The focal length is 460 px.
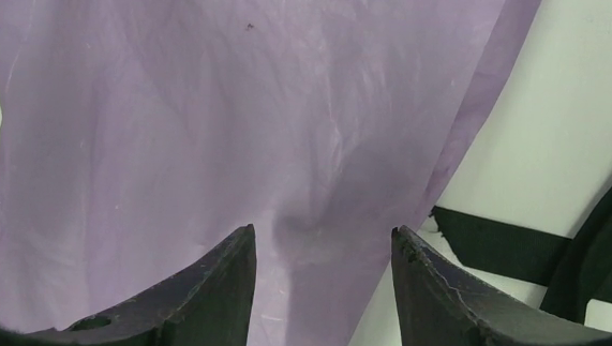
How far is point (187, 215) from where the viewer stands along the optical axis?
186mm

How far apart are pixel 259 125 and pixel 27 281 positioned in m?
0.125

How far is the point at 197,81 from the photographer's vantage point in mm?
181

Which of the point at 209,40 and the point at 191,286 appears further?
the point at 209,40

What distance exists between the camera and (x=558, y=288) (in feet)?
0.665

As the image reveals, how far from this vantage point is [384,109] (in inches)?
6.09

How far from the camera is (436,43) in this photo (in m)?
0.149

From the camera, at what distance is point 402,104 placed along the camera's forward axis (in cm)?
15.3

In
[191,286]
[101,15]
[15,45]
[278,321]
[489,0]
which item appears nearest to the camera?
[191,286]

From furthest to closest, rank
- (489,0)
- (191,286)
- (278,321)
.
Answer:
1. (278,321)
2. (489,0)
3. (191,286)

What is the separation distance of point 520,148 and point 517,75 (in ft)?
0.118

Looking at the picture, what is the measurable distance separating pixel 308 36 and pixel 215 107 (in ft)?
0.149

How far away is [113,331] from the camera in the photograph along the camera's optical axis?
68 mm

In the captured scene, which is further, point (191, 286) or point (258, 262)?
point (258, 262)

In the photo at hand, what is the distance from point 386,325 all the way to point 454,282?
132mm

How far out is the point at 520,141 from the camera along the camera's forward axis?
0.215 m

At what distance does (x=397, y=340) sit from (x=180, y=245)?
0.109 m

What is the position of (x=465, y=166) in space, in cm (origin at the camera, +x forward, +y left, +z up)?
(21.9, -7.7, 0.3)

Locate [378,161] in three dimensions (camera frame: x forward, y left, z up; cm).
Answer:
(15.8, -2.5, 0.4)

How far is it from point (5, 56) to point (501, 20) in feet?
0.761

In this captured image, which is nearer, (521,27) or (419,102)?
(419,102)

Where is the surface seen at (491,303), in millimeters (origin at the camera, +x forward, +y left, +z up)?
(82, -34, -24)

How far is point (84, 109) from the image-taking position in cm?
20.2
